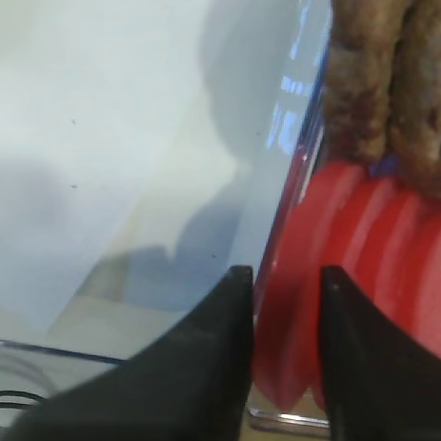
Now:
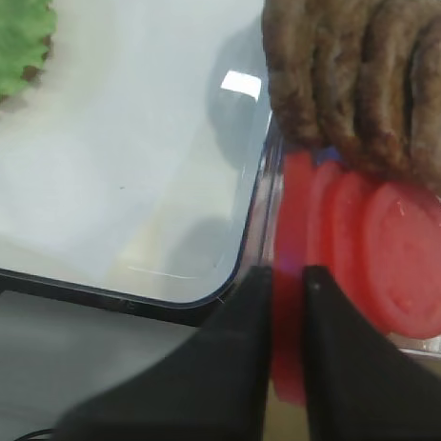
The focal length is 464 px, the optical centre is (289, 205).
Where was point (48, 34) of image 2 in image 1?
out of view
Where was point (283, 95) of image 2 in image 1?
[349, 93]
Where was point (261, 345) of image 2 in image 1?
on the gripper
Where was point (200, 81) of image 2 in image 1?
[191, 12]
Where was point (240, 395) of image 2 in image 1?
on the gripper
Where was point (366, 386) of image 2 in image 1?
on the gripper
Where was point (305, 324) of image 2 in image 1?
on the gripper
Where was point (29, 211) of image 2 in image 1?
out of view
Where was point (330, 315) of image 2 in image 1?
on the gripper
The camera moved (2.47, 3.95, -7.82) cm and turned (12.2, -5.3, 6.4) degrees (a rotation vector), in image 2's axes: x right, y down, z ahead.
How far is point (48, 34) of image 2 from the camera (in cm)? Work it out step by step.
Same point in image 1: out of view, so can't triangulate
Estimated depth ≈ 22.3 cm
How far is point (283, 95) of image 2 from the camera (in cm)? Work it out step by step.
Same point in image 1: (349, 93)
Lens distortion: small
With the camera's turn undone = (349, 93) rotated by (-12.2, 5.3, -6.4) degrees = (384, 185)
Parallax in x = 384 − 283 = 101 px
Pixels from centre = 384 − 289 = 95 px
Depth = (focal length × move right − pixels from centre × move ahead) / parallax = (464 × 2.47 − 95 × (-7.82)) / 101 = (1146.08 − (-742.9)) / 101 = 1888.98 / 101 = 18.7 cm
